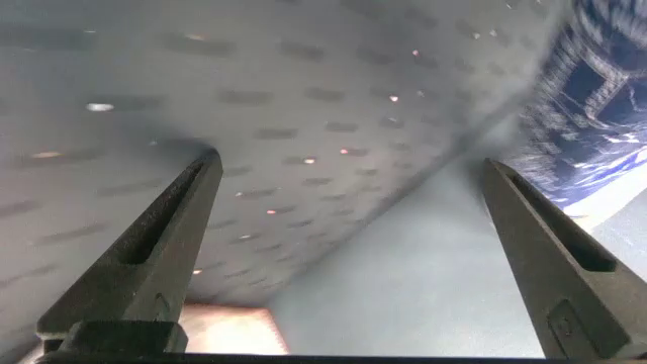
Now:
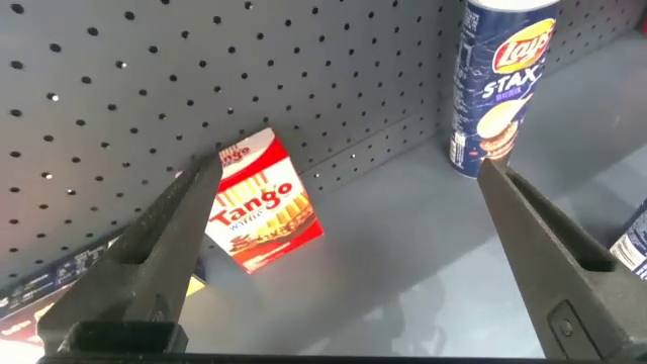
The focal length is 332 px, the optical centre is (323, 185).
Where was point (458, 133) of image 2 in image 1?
hidden
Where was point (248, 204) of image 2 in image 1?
out of view
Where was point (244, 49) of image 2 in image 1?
out of view
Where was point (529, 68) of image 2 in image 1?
out of view
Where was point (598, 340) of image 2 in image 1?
on the gripper
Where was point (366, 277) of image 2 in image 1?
out of view
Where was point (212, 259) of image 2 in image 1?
out of view
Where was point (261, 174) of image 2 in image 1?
out of view
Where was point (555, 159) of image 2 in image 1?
out of view
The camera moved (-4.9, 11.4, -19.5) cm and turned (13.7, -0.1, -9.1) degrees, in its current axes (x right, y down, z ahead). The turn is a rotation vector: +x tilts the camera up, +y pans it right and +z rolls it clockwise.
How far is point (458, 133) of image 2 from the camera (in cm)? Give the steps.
Match in image 1: hidden, so can't triangulate
Depth by eye: about 35.6 cm
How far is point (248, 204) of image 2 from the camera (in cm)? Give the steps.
Match in image 1: out of view, so can't triangulate
Depth by eye: about 30.3 cm
